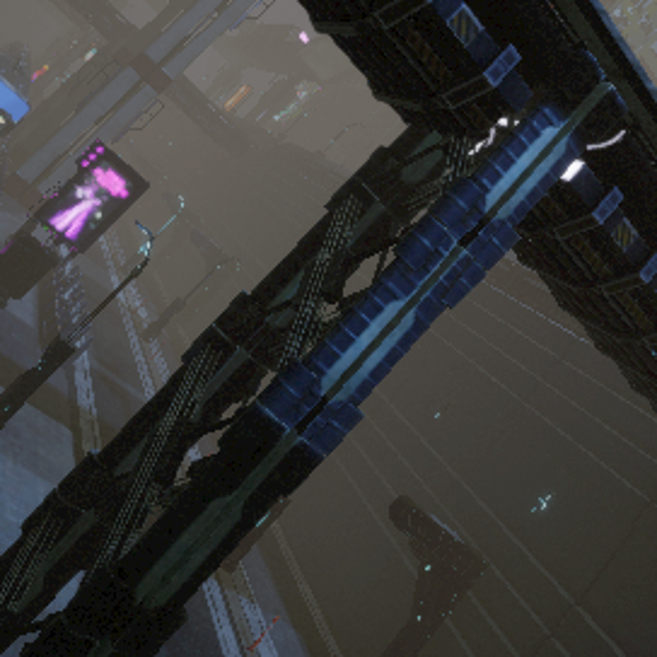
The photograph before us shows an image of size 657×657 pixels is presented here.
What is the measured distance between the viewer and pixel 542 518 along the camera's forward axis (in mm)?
22678

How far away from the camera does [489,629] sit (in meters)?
21.7

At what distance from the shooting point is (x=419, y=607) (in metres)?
22.7

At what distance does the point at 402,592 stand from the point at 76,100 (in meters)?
39.6

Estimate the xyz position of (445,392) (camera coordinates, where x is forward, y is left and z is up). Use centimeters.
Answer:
(2885, -442, -222)

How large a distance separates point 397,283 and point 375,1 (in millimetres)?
3389

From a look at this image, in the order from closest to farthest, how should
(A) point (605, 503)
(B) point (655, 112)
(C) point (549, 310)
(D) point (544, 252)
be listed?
(B) point (655, 112), (D) point (544, 252), (A) point (605, 503), (C) point (549, 310)

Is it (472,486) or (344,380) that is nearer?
(344,380)

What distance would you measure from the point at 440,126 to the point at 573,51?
2.08m

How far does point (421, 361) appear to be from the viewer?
31.0m

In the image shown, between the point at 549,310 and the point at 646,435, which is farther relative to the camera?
the point at 549,310

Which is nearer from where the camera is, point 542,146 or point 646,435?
point 542,146

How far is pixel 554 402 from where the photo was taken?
80.2 ft

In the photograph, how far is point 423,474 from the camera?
88.3 ft

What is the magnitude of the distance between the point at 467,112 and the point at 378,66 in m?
1.50

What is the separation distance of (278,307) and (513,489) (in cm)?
1527

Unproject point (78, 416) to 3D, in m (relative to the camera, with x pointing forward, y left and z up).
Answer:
(24.87, 7.07, -2.32)

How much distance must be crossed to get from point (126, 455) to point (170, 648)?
25.5 feet

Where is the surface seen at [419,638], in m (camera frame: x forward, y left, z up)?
(22.90, -2.68, -8.27)

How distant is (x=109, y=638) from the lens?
32.8ft

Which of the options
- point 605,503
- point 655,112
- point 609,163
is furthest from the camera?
point 605,503

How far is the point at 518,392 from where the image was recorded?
25.9 metres

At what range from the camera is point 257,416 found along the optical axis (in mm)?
9497
